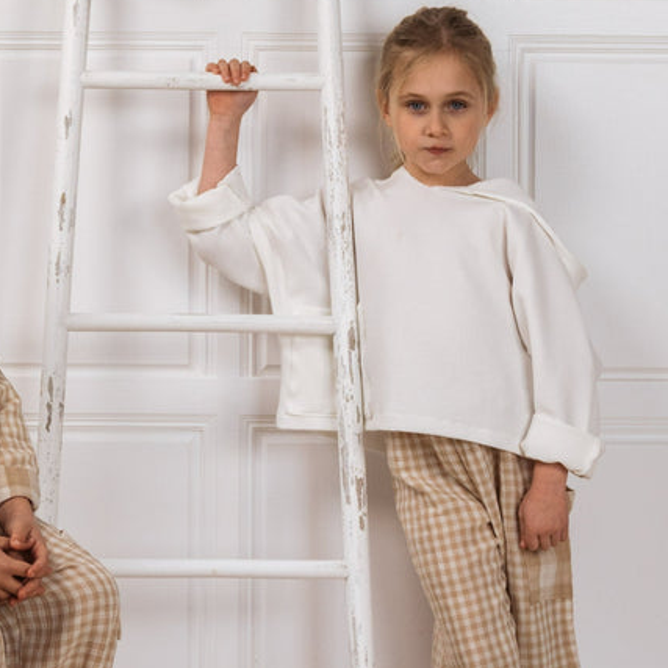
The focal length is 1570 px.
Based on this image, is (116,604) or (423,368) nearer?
(116,604)

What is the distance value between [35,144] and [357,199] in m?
0.50

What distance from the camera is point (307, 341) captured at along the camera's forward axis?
2324mm

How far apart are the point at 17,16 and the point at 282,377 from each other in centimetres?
68

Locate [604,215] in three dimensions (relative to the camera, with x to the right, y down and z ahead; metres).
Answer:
(0.42, -0.18, 2.52)

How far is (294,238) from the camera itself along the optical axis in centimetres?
234

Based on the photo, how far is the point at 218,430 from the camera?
8.00 ft

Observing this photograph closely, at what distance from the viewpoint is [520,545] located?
2.28 m

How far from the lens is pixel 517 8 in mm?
2491

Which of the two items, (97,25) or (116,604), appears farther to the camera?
(97,25)

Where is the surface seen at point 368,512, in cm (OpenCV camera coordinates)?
(5, 28, 246)

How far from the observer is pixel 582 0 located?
8.23 feet

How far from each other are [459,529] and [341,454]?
198 mm

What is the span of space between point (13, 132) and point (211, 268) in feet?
1.21

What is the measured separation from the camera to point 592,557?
251 cm

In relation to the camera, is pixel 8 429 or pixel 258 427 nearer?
pixel 8 429

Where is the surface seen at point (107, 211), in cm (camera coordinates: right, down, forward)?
(-35, -19, 241)

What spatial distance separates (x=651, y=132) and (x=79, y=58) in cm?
89

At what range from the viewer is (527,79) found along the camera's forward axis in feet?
8.19

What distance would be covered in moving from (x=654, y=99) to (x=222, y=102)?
0.69 metres

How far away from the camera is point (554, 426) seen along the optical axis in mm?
2265
